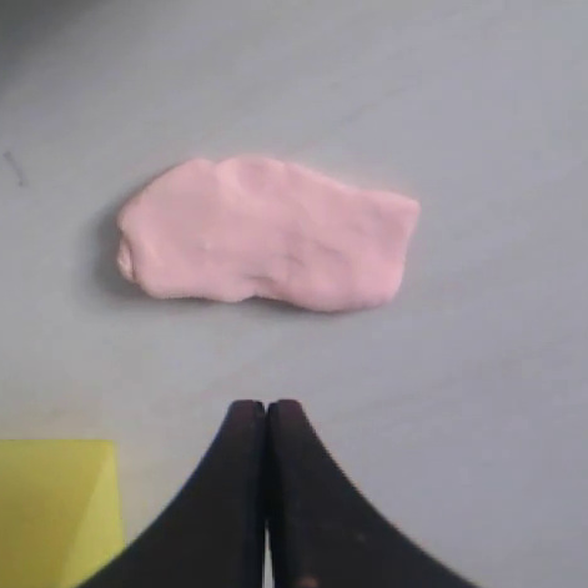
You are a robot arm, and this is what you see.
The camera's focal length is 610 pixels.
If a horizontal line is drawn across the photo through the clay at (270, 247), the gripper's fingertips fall below it.
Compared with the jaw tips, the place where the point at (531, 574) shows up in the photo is lower.
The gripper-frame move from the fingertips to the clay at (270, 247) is 0.00 m right, 0.02 m up and 0.06 m forward.
